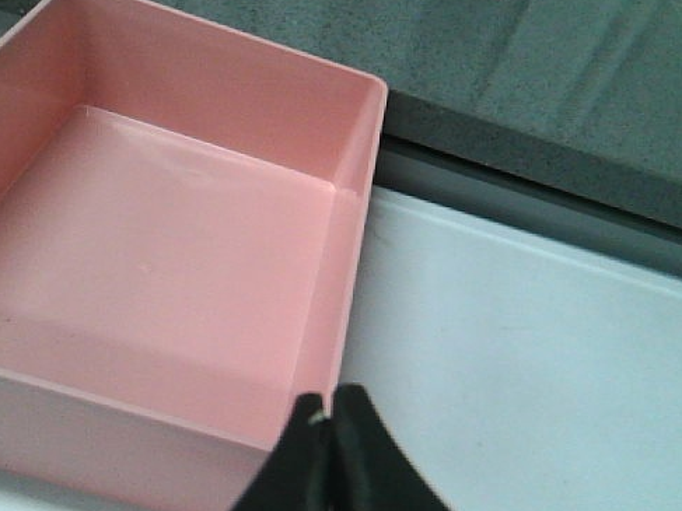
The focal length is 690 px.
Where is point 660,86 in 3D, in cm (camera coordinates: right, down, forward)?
(30.8, -16.4, 67.9)

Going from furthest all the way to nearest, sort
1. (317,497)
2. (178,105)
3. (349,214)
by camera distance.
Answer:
(178,105), (349,214), (317,497)

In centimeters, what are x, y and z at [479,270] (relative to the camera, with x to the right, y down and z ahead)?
(11.1, 1.2, 55.5)

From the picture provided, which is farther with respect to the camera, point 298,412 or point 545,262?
point 545,262

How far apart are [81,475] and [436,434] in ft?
0.694

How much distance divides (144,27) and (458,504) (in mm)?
385

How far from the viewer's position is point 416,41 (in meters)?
0.594

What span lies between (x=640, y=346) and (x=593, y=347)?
0.046 metres

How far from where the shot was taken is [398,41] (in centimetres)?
58.5

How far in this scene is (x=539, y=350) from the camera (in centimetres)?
51.2

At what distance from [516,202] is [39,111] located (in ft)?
1.241

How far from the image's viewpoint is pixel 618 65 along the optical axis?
0.685 meters

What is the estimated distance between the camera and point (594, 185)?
22.14 inches

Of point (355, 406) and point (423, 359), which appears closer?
point (355, 406)

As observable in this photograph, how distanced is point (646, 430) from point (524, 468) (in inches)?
4.40

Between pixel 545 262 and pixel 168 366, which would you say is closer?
pixel 168 366

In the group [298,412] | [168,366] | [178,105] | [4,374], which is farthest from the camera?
[178,105]

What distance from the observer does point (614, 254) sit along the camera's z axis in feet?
2.013

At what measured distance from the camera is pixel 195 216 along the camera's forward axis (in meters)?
0.498

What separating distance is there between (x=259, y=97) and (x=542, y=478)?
0.332 metres

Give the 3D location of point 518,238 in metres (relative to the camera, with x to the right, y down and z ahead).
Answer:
(0.153, -0.015, 0.600)

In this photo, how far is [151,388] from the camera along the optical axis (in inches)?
15.49

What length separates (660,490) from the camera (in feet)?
1.499
